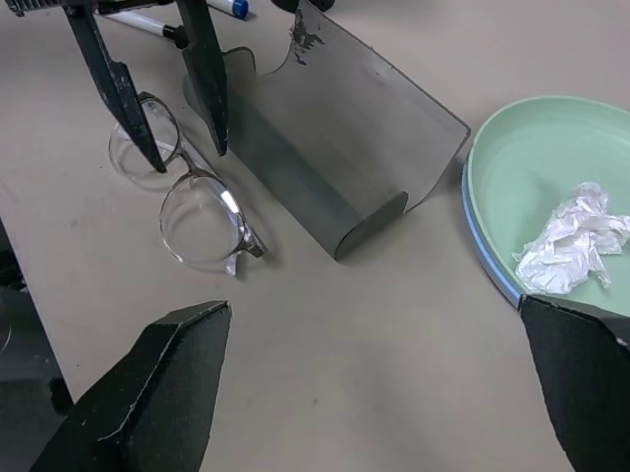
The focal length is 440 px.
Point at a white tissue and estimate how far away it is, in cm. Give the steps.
Location: (557, 262)
Opposite edges: (550, 217), (605, 268)
Span in pixels = √((605 − 550)² + (268 − 217)²) = 75 px
Physical span ≈ 4.0 cm
Depth = focal length × physical span ÷ span in pixels = 440 × 4.0 ÷ 75 = 23.5 cm
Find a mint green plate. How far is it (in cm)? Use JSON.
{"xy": [544, 145], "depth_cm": 29.2}
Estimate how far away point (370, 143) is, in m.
0.257
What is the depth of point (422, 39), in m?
0.348
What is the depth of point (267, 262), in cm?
23.0
